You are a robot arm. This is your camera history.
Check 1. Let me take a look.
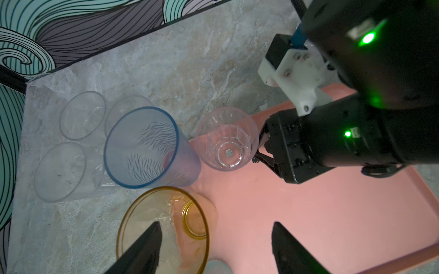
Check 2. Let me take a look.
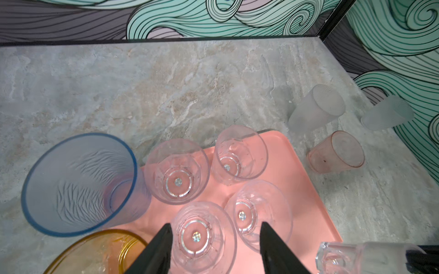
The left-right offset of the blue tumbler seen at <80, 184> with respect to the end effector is 0.158 m left.
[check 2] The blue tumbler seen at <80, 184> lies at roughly 0.179 m from the camera.
